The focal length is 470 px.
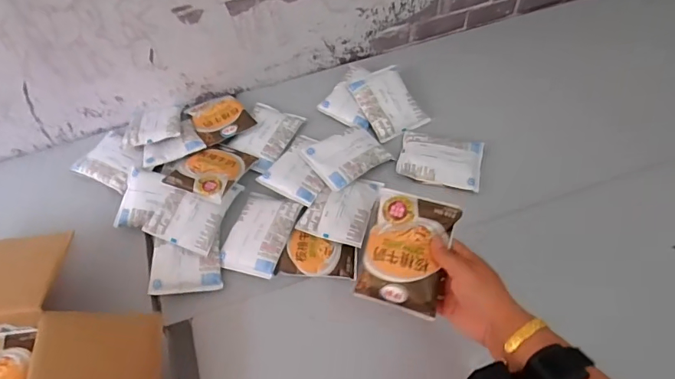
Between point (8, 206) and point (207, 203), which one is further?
point (8, 206)

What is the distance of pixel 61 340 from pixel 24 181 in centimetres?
44.5

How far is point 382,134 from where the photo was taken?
2.616 feet

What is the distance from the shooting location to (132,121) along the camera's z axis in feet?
2.654

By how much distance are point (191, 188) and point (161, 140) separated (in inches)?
4.70

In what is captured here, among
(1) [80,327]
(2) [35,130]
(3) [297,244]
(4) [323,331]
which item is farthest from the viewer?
(2) [35,130]

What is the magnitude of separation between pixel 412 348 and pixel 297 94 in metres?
0.495

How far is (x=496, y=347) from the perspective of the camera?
1.493ft

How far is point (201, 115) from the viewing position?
2.648 ft

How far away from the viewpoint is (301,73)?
34.86 inches

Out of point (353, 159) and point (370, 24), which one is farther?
point (370, 24)

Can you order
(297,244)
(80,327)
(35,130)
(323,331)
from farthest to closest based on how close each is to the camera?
(35,130)
(297,244)
(323,331)
(80,327)

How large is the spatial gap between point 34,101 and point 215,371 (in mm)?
525

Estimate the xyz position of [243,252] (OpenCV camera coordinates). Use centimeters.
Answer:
(-13.7, 9.1, 67.6)

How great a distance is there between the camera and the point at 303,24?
2.629 feet

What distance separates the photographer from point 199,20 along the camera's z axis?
0.722 m

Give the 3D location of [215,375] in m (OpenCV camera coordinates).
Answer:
(-0.156, 0.238, 0.595)

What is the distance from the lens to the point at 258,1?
73.6 cm

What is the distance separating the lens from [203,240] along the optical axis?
677mm

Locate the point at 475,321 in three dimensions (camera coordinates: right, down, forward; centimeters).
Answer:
(14.0, 13.4, 47.4)

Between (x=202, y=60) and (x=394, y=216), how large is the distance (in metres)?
0.458

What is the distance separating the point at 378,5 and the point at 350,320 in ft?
1.788
